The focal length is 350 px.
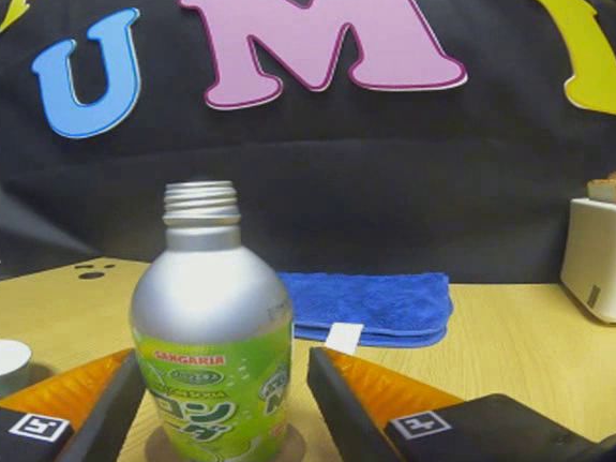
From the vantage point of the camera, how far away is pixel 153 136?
48.8 cm

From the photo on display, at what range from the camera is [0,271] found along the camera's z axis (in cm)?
53.1

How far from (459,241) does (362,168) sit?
173 millimetres

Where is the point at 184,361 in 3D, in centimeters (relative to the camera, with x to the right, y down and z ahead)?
(-4.3, 5.5, 11.1)

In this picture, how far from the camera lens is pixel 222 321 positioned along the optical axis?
0.113 meters

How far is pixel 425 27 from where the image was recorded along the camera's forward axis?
1.142 feet

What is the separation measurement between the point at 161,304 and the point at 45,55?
2.234 ft

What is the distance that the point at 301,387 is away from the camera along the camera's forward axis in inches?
10.20

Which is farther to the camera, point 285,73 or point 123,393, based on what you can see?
point 285,73

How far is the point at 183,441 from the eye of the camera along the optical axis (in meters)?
0.133

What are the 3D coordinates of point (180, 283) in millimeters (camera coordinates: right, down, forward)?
(-45, 22, 116)

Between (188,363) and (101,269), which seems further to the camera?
(101,269)

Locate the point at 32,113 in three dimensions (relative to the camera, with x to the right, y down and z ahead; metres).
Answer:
(-0.524, -0.274, 0.474)

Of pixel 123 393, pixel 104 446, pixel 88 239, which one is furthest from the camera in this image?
pixel 88 239

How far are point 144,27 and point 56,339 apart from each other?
55.2 centimetres

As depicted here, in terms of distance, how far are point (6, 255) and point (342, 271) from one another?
69.9 centimetres

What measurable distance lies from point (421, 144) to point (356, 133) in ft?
0.282

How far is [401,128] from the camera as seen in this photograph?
407mm

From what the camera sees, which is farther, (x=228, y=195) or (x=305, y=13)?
(x=305, y=13)

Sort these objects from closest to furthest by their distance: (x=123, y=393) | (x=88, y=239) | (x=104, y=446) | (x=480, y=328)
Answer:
(x=104, y=446) → (x=123, y=393) → (x=480, y=328) → (x=88, y=239)

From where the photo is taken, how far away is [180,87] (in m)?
0.451

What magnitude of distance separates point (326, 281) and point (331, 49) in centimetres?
34.9

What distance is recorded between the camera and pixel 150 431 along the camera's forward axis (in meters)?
0.184
